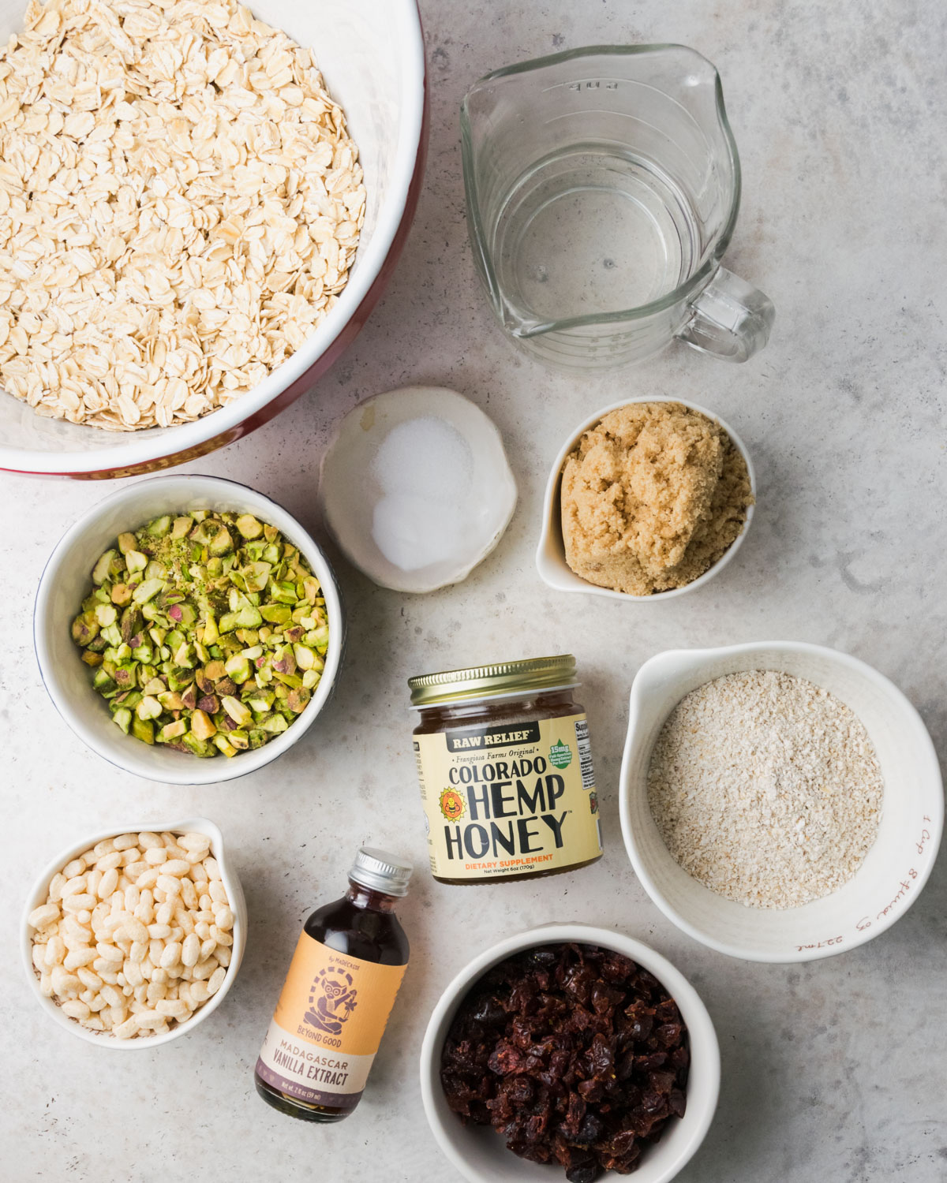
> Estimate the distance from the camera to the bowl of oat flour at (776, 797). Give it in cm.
40.8 cm
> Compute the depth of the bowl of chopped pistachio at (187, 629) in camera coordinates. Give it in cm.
42.0 cm
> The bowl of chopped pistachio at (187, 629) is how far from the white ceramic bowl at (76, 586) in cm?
4.1 cm
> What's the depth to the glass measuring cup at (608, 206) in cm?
43.5 cm
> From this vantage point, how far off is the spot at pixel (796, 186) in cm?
44.4 cm
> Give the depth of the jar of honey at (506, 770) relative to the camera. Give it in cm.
39.3 cm
